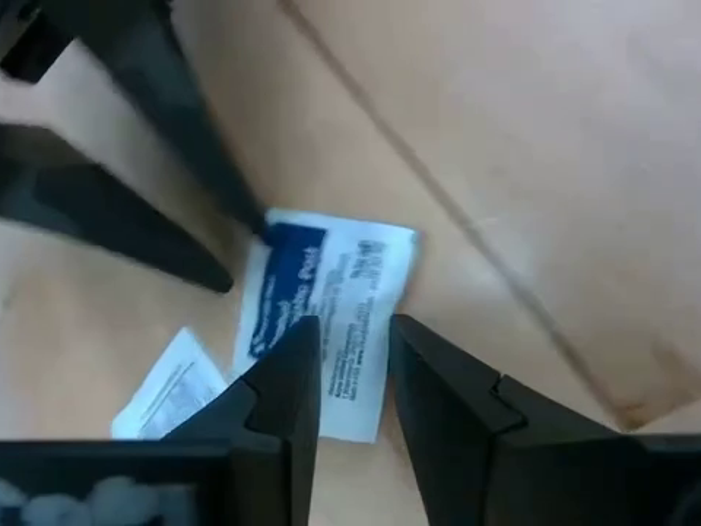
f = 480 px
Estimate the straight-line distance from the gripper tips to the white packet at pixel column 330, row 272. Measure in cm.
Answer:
It's 1.8 cm.
